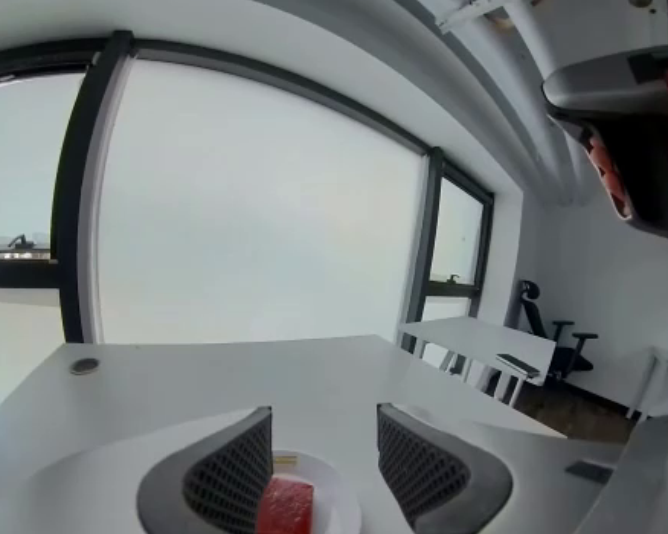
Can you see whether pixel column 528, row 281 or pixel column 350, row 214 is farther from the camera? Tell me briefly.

Pixel column 528, row 281, by depth.

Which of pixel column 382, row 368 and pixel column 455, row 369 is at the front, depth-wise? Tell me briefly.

Going with pixel column 382, row 368.

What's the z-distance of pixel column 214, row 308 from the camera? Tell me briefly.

It's roughly 814 millimetres from the lens.

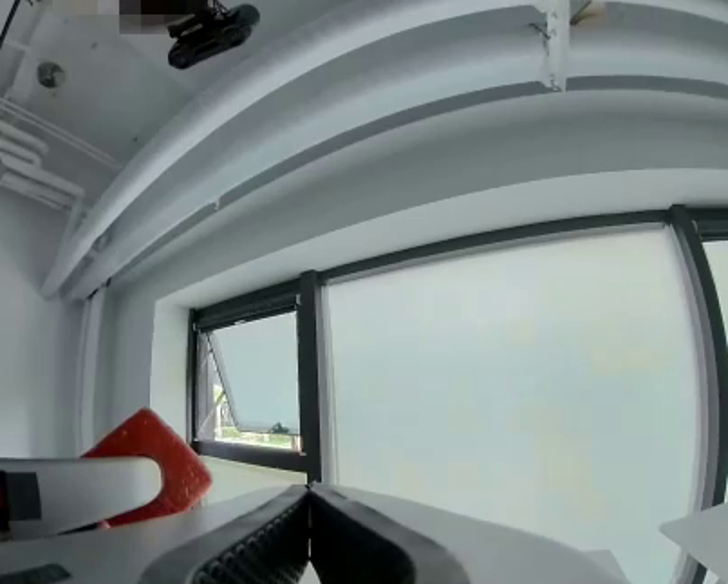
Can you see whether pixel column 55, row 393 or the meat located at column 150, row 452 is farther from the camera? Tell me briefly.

Pixel column 55, row 393, by depth.

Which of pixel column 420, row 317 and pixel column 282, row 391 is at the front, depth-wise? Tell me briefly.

Going with pixel column 420, row 317.

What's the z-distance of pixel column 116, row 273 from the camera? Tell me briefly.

It's roughly 1410 millimetres from the lens.

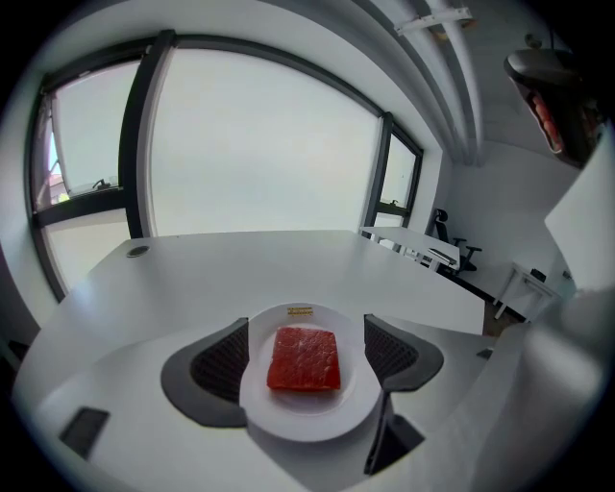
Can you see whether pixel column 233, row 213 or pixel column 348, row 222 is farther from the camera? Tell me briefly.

Pixel column 348, row 222, by depth.

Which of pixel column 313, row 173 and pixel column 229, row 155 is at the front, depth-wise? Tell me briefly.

Going with pixel column 229, row 155.

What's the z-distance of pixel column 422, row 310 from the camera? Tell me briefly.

It's roughly 221 millimetres from the lens.

